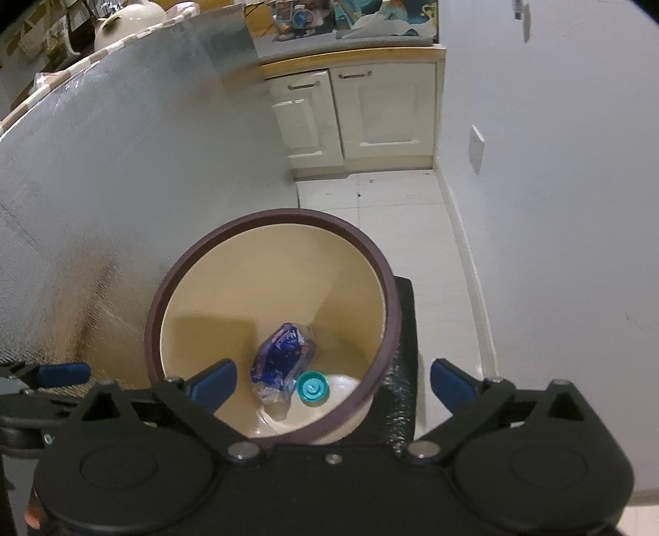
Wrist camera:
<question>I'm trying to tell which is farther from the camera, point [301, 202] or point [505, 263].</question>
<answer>point [301, 202]</answer>
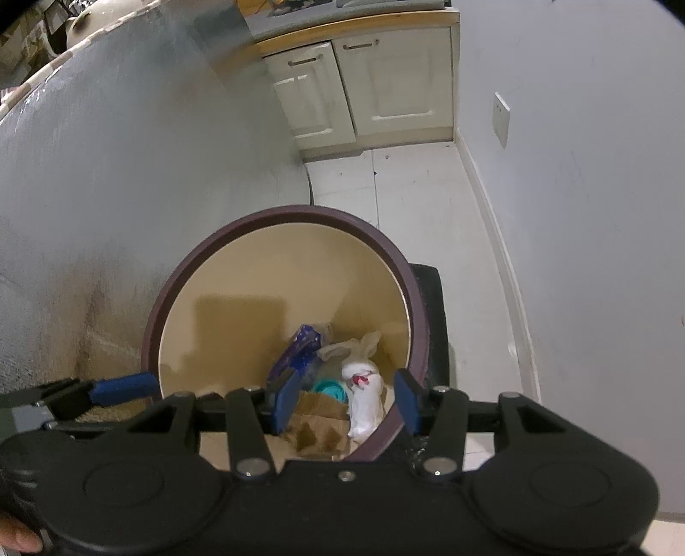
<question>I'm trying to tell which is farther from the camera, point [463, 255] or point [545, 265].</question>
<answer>point [463, 255]</answer>
